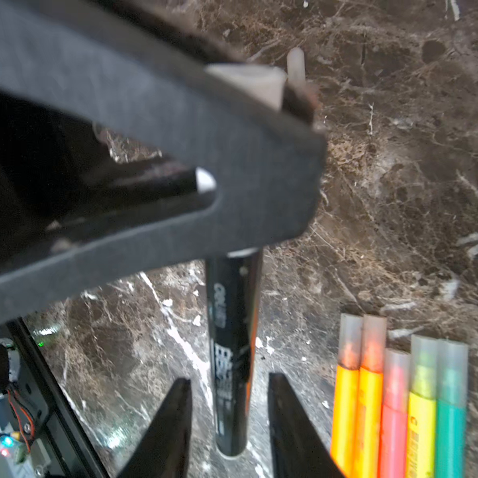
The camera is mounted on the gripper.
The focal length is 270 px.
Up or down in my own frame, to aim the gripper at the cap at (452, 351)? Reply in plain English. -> In the gripper's own frame, pointing straight at the cap at (452, 351) requires the gripper to move down.
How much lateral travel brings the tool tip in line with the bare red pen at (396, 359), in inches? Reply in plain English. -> The sideways correction needed to align the end effector with the bare red pen at (396, 359) is 4.5 inches to the right.
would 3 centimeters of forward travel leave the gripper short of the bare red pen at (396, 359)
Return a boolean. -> True
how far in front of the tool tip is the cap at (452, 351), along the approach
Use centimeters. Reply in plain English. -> Along the tool axis, the cap at (452, 351) sits beyond the tool tip by 6.3 centimeters.
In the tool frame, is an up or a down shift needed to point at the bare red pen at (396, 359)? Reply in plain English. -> For pointing at the bare red pen at (396, 359), the required vertical shift in the gripper's own frame is down.
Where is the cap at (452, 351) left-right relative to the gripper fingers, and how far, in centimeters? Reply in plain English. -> Taken left-right from the claw, the cap at (452, 351) is located 14.4 centimeters to the right.
